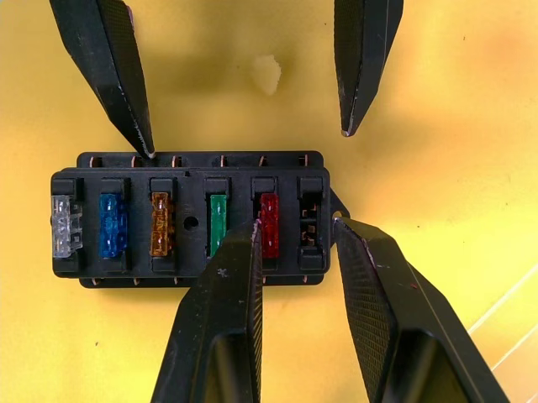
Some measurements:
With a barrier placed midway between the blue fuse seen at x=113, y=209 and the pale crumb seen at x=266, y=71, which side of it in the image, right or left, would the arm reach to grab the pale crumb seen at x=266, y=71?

right

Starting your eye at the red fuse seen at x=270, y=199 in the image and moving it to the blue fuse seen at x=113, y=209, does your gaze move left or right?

left

